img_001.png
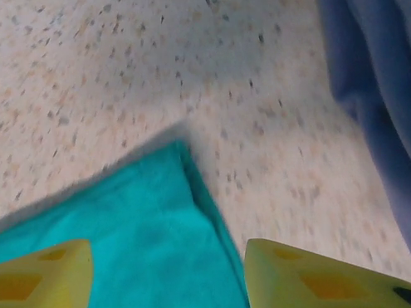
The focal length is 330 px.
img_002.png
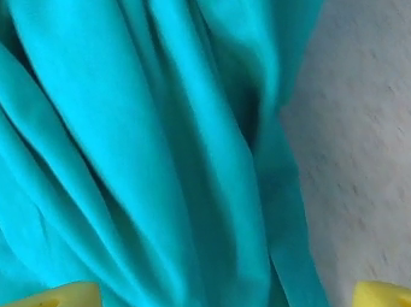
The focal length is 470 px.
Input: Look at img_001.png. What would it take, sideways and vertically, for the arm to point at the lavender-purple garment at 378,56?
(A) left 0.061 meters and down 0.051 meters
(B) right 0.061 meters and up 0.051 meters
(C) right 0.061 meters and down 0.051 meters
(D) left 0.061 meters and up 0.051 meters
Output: B
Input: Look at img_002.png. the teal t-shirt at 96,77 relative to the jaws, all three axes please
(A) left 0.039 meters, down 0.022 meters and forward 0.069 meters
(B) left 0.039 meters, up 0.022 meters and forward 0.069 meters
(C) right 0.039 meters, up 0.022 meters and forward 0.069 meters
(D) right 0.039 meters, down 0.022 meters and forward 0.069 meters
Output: B
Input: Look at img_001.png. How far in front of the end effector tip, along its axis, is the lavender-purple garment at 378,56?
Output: 0.026 meters
